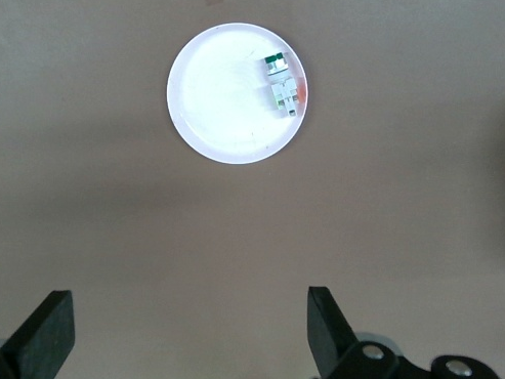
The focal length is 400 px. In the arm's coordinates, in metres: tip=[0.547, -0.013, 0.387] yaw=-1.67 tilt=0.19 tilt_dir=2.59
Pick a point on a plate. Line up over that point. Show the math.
Plate: pixel (222, 109)
Spot straight below the gripper: (234, 119)
Error right in the picture ~ -0.016 m
Error up in the picture ~ 0.015 m
Picture right, in the arm's axes = (cos(yaw), sin(yaw)) = (cos(-1.67), sin(-1.67)) = (-0.099, -0.995)
Picture up, in the arm's axes = (-sin(yaw), cos(yaw)) = (0.995, -0.099)
Move = error right * picture right + error up * picture up = -0.016 * (-0.099, -0.995) + 0.015 * (0.995, -0.099) = (0.017, 0.014) m
Goal = tip + move = (0.547, -0.013) + (0.017, 0.014) = (0.564, 0.001) m
Distance to move = sqrt(0.017**2 + 0.014**2) = 0.022 m
Lined up before the move (within 0.02 m)? 0.022 >= 0.02, so no
